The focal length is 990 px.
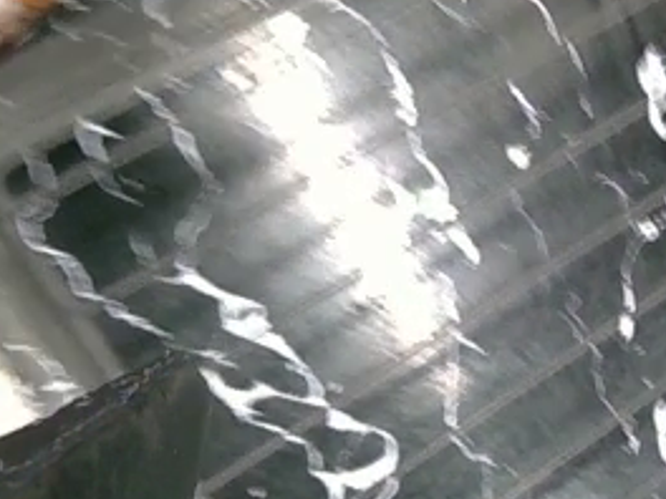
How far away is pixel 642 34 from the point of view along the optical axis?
31.1cm

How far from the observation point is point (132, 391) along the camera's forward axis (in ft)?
0.429

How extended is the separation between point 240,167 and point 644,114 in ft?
0.442

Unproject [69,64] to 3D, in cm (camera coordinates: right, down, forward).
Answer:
(-6.6, -4.8, 26.7)

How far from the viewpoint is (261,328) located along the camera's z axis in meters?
0.297

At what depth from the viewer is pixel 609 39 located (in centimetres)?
30.8

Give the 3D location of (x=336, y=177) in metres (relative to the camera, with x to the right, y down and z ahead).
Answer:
(0.002, -0.021, 0.293)

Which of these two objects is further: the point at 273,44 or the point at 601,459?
the point at 601,459

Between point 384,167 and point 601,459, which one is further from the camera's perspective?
point 601,459

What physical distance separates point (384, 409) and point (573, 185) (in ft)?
0.312

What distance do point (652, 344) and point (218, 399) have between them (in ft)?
0.500

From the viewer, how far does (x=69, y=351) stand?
0.930 feet

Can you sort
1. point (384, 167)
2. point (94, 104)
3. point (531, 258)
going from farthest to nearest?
point (531, 258), point (384, 167), point (94, 104)

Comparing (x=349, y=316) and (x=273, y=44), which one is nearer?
(x=273, y=44)

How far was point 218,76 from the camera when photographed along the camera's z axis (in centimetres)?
27.8

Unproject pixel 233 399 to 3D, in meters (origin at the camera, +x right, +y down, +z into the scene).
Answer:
(-0.028, 0.044, 0.300)

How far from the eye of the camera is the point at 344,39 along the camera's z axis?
0.936 feet

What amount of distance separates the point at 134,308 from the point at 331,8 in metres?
0.100

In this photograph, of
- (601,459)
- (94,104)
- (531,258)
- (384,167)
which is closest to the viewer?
(94,104)

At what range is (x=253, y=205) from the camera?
28.9 cm

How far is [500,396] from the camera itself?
326 millimetres

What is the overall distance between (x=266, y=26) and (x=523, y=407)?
0.151 m

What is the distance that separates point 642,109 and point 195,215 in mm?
148
